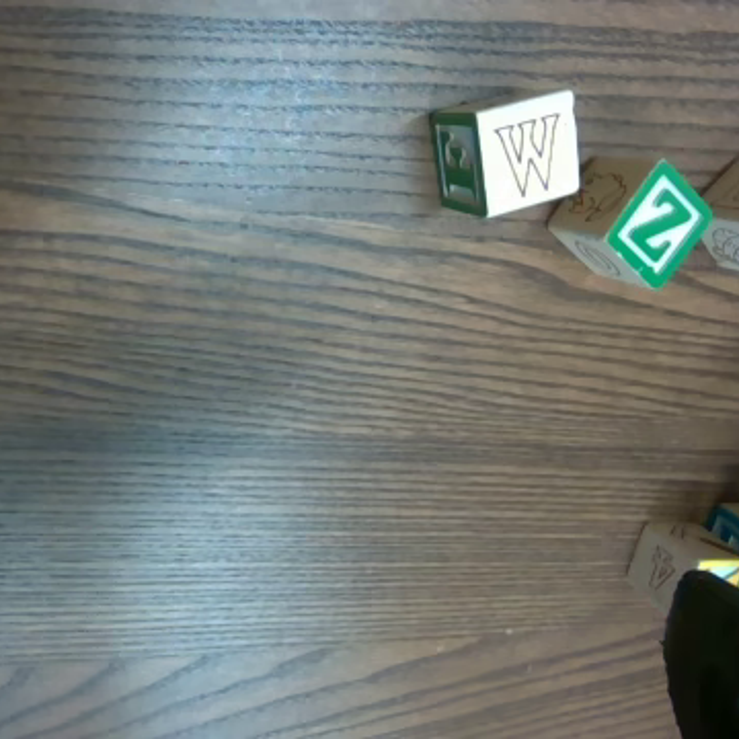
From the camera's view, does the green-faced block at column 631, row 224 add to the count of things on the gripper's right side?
yes
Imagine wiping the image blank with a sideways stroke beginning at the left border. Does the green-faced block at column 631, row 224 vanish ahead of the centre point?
no
